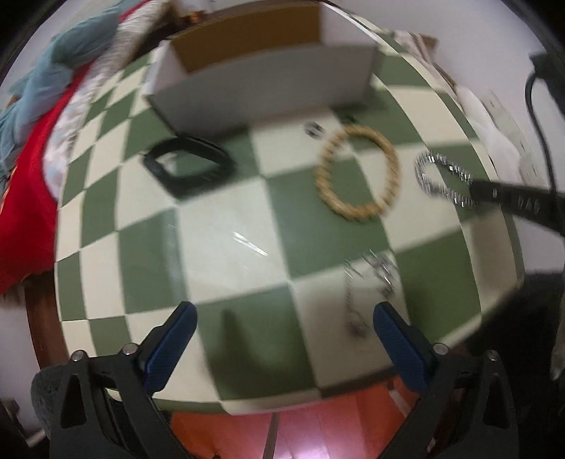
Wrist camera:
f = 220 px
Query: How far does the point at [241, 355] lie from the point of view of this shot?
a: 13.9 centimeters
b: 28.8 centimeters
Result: a
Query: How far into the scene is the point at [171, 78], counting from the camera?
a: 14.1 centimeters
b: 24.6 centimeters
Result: a
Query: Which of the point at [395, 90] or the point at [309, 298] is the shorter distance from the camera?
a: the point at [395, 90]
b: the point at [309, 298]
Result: b
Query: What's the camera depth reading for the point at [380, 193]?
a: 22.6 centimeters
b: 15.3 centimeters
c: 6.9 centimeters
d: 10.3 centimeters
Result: b
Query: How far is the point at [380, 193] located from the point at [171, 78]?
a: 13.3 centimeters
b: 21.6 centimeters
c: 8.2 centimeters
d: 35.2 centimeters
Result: b
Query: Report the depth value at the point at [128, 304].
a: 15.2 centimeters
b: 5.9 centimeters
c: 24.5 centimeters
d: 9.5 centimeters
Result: a
